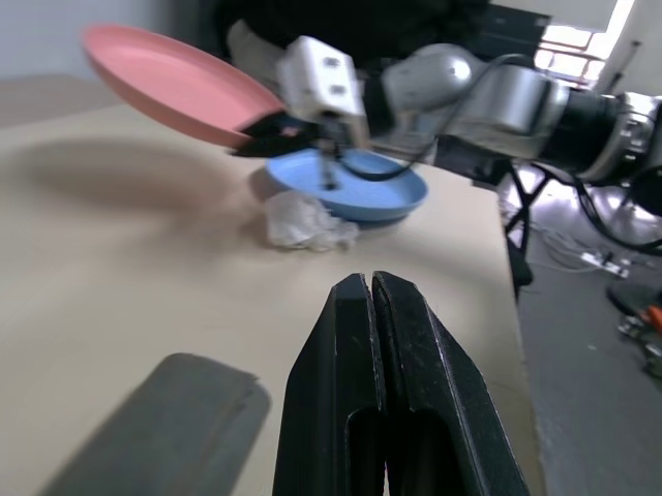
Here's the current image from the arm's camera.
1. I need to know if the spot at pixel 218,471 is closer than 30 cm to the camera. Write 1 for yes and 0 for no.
1
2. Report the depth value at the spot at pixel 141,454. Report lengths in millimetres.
176 mm.
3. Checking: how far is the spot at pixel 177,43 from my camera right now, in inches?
16.9 in.
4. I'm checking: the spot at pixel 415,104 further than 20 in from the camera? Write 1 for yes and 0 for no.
0
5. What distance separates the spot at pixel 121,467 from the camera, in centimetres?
17.0 cm.
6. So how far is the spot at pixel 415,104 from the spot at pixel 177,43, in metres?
0.279 m.
